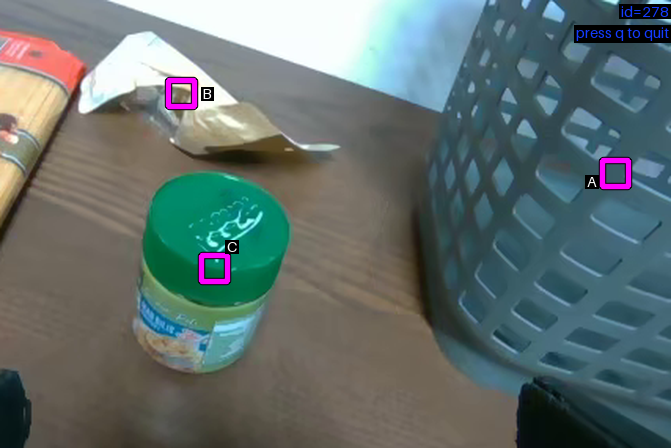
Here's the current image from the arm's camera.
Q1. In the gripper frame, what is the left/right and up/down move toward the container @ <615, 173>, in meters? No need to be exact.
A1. right 0.14 m and up 0.00 m

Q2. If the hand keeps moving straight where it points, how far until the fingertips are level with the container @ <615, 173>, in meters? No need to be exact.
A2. 0.12 m

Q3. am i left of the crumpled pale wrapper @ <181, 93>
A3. no

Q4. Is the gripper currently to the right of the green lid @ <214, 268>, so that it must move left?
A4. yes

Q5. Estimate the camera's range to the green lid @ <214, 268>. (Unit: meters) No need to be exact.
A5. 0.21 m

